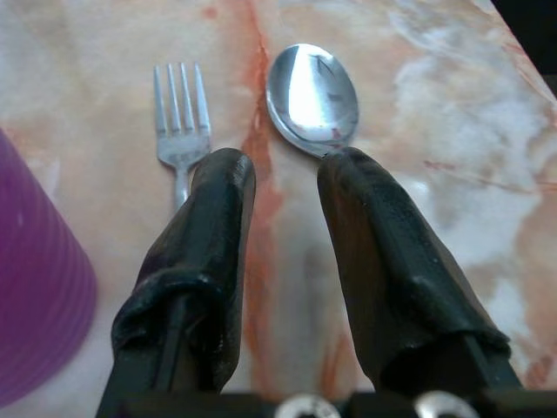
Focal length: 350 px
Of the spoon near (312, 97) and the point at (18, 222), the one in front from the camera's view is the point at (18, 222).
The z-distance from the camera to the fork near (181, 126) is sixteen centimetres.
The distance of the spoon near (312, 97) from the fork near (181, 126) is about six centimetres.
